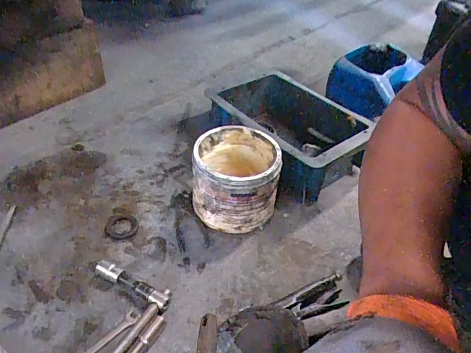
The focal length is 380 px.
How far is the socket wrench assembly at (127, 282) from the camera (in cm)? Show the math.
Opposite edges: (95, 266), (170, 302)
True size ≈ 12.7 cm
Apparent size = √((170 - 95)² + (302 - 266)²) = 83 px
Distance = focal length × true size / apparent size = 380 × 12.7 / 83 = 58.1 cm
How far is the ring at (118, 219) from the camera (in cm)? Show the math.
Opposite edges: (104, 228), (138, 228)
True size ≈ 6.0 cm
Apparent size = 138 - 104 = 34 px
Distance = focal length × true size / apparent size = 380 × 6.0 / 34 = 67.1 cm
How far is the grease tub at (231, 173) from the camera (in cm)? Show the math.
Opposite edges: (236, 125), (236, 234)
True size ≈ 20.0 cm
Apparent size = 234 - 125 = 109 px
Distance = focal length × true size / apparent size = 380 × 20.0 / 109 = 69.7 cm
